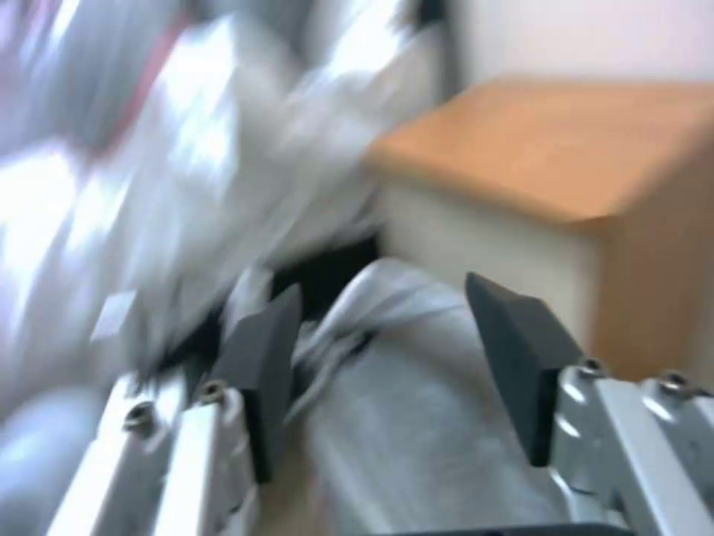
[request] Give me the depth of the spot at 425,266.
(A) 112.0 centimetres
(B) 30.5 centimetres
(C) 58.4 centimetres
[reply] (C) 58.4 centimetres
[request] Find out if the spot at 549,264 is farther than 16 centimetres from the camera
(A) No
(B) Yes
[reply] (B) Yes
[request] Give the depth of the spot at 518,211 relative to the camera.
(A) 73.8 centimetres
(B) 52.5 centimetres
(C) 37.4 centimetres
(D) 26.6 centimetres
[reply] (C) 37.4 centimetres
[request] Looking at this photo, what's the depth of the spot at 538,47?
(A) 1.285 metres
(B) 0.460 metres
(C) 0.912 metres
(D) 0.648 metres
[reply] (D) 0.648 metres
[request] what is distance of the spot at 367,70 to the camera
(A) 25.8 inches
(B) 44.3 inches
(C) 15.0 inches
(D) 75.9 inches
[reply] (A) 25.8 inches
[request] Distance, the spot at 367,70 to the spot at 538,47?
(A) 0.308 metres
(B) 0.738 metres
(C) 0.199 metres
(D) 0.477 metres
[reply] (A) 0.308 metres
